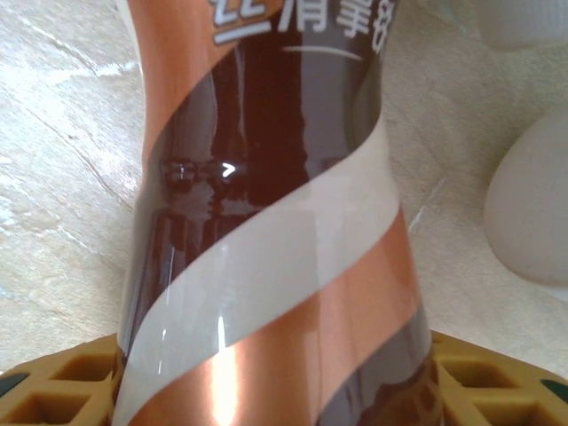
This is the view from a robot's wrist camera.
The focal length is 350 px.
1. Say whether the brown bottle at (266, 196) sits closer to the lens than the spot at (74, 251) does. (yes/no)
yes
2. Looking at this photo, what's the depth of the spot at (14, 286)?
It's roughly 8.7 cm from the lens.
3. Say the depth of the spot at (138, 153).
Its depth is about 7.7 cm.
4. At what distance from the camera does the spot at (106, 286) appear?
Maybe 8.9 cm.
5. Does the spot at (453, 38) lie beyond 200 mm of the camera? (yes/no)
no
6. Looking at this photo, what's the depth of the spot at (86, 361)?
About 7.0 cm.
